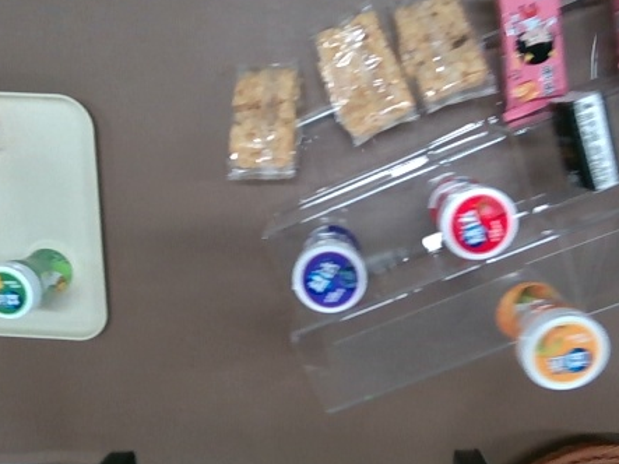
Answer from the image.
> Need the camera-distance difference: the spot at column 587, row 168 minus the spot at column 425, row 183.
-0.145 m
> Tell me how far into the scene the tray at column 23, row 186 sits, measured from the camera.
0.592 m
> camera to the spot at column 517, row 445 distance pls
0.613 m
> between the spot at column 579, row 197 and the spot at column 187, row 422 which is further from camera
the spot at column 187, row 422
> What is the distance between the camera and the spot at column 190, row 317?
0.610 m
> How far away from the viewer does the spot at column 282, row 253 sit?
0.587 m
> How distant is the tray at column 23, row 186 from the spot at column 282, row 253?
0.287 m
